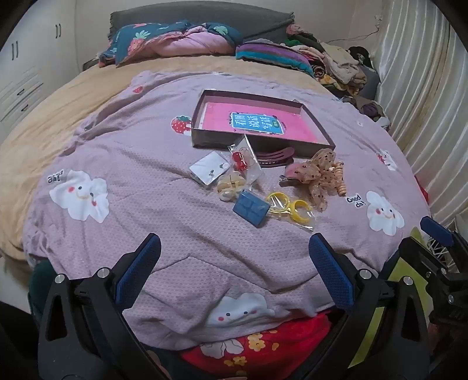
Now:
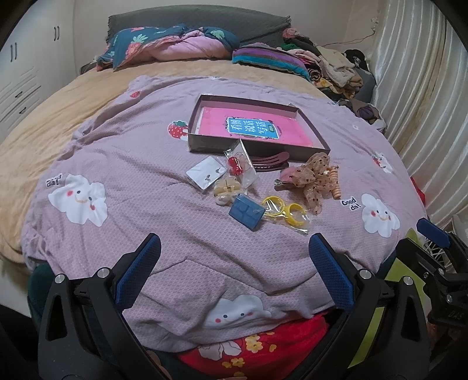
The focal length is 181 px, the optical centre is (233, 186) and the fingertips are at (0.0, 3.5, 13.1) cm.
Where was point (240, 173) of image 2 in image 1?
[245, 169]
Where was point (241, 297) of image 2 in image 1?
[245, 295]
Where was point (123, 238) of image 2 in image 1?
[125, 235]
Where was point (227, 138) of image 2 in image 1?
[231, 133]
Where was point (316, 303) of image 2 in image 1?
[320, 301]
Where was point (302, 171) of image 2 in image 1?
[307, 167]
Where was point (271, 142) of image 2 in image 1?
[276, 137]
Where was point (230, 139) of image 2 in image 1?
[235, 134]
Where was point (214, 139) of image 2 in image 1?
[218, 134]
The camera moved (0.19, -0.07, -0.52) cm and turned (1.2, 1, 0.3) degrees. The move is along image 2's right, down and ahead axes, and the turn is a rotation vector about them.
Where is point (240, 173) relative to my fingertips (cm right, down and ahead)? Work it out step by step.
In image 1: (245, 169)
Lens distortion: small
Corrected for the turn = (245, 169) rotated by (-1.2, -1, -0.3) degrees = (242, 173)
Disparity in x = 242 - 240 = 2 px, too small to triangulate
Depth ≈ 29.7 cm
Right of the camera = (x - centre x) * depth / focal length = (240 - 233) * 29.7 / 181 = 1.1 cm
Down from the camera = (y - centre y) * depth / focal length = (173 - 186) * 29.7 / 181 = -2.1 cm
From the fingertips = (right, down, depth) - fingertips = (1.1, -2.1, 29.7) - (0.0, 3.5, 13.1) = (1.1, -5.6, 16.6) cm
Between the fingers? no
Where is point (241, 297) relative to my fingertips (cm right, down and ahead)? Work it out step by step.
In image 1: (245, 295)
Lens distortion: too large to triangulate
Depth ≈ 20.9 cm
Right of the camera ≈ 1.0 cm
Down from the camera ≈ 14.8 cm
From the fingertips = (right, down, depth) - fingertips = (1.0, 14.8, 20.9) - (0.0, 3.5, 13.1) = (1.0, 11.3, 7.8) cm
Between the fingers? no
